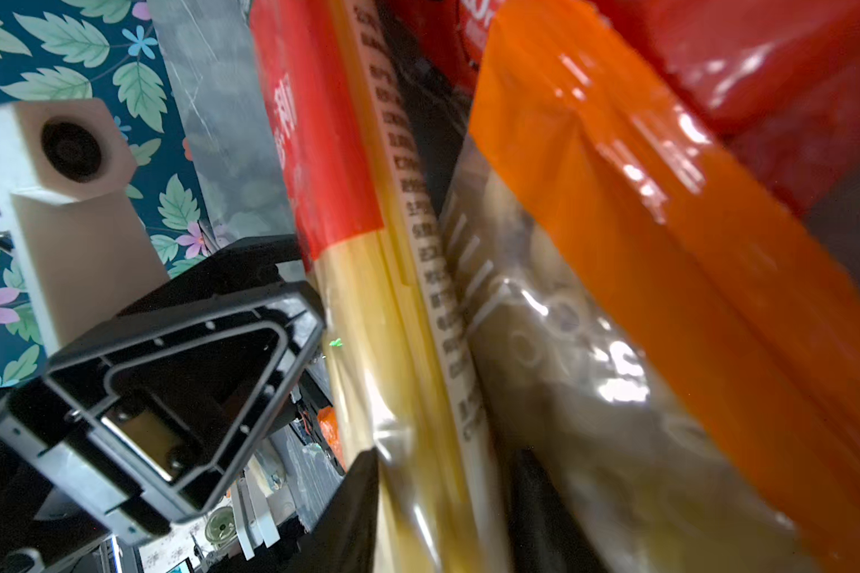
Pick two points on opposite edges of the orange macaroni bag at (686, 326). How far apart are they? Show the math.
Physical span ≈ 6.3 cm
Edges: (536, 452), (804, 229)
Span in pixels = √((804 - 536)² + (452 - 229)²) = 349 px
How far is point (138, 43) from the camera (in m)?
0.447
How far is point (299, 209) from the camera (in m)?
0.099
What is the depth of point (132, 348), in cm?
11.1
